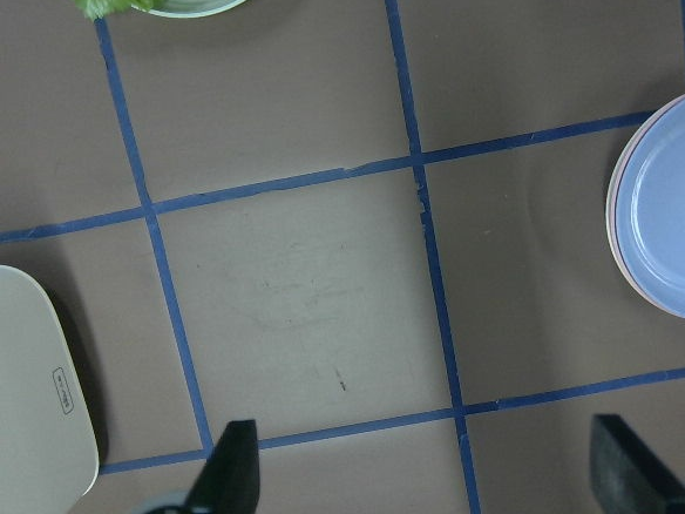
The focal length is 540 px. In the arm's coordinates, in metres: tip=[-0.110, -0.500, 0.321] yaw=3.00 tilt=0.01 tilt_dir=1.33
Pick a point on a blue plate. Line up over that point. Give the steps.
Blue plate: pixel (684, 191)
Spot straight below the gripper: (395, 251)
Offset right in the image ≈ 0.250 m
Offset up in the image ≈ 0.048 m
Image right, in the arm's axes = (cos(yaw), sin(yaw)) = (cos(3.00), sin(3.00)) = (-0.990, 0.141)
Image up, in the arm's axes = (-sin(yaw), cos(yaw)) = (-0.141, -0.990)
Move = offset right * image right + offset up * image up = 0.250 * (-0.990, 0.141) + 0.048 * (-0.141, -0.990) = (-0.254, -0.012) m
Target = tip + move = (-0.110, -0.500) + (-0.254, -0.012) = (-0.364, -0.512) m
Length of the move = sqrt((-0.254)^2 + (-0.012)^2) = 0.254 m
Lined up already (within 0.02 m)? 0.254 >= 0.02, so no
